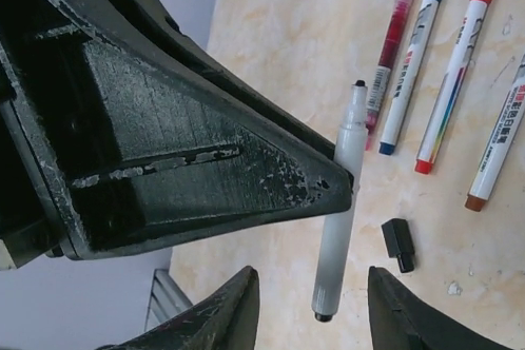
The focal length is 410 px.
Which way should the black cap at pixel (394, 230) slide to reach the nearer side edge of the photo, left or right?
right

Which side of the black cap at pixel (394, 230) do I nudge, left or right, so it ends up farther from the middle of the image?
left

